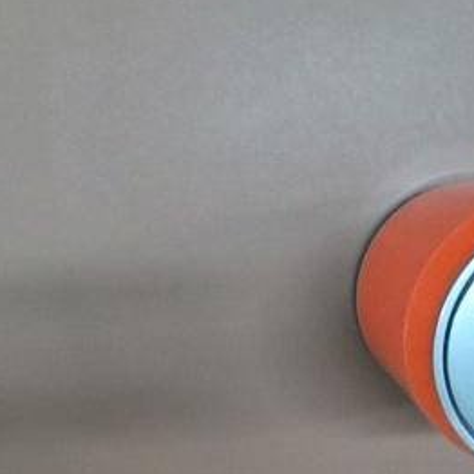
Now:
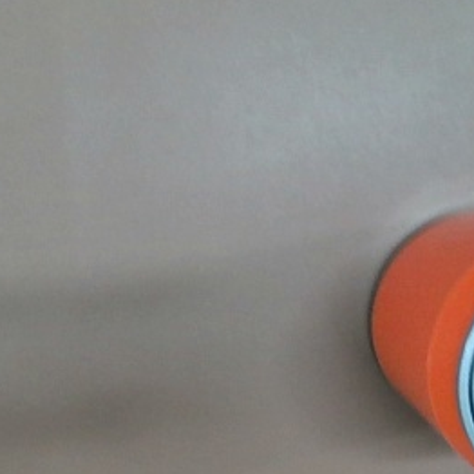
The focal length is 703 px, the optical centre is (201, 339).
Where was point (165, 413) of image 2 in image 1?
[145, 380]
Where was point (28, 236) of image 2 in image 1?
[9, 194]
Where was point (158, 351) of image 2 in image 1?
[139, 317]
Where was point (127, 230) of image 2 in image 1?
[110, 191]
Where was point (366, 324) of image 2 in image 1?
[352, 295]
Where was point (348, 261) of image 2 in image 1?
[335, 229]
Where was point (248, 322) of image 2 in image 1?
[232, 290]
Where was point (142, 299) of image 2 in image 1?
[123, 262]
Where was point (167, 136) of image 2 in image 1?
[152, 95]
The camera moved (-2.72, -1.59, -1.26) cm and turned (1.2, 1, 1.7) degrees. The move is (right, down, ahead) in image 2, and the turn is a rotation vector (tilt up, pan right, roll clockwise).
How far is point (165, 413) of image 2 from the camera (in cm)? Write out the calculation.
Match in image 1: (145, 380)
Lens distortion: small
Corrected for the turn = (145, 380) rotated by (-1.2, -1, -1.7) degrees = (134, 397)
Shift in x = 134 - 165 = -31 px
Pixels from centre = 134 - 201 = -67 px
Depth = (focal length * move right - pixels from centre * move ahead) / shift = (703 * (-2.72) - (-67) * (-1.26)) / (-31) = (-1912.16 - 84.42) / (-31) = -1996.58 / (-31) = 64.4 cm
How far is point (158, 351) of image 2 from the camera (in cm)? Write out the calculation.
Match in image 1: (139, 317)
Lens distortion: small
Corrected for the turn = (139, 317) rotated by (-1.2, -1, -1.7) degrees = (126, 334)
Shift in x = 126 - 158 = -32 px
Pixels from centre = 126 - 201 = -75 px
Depth = (focal length * move right - pixels from centre * move ahead) / shift = (703 * (-2.72) - (-75) * (-1.26)) / (-32) = (-1912.16 - 94.5) / (-32) = -2006.66 / (-32) = 62.7 cm
